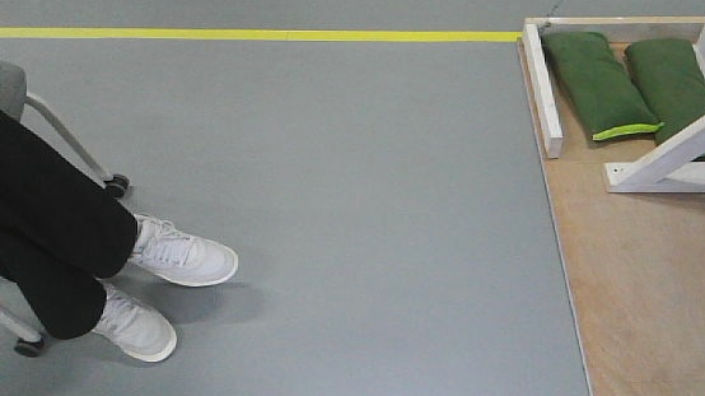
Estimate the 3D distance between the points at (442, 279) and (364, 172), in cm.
40.6
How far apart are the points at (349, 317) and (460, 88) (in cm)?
84.9
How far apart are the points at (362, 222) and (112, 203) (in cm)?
59.3
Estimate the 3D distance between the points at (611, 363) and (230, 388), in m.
0.820
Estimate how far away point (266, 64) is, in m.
2.023
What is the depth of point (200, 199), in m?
1.676
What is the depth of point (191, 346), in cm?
140.6
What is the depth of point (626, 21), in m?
2.039
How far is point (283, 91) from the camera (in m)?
1.931
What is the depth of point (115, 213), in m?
1.247
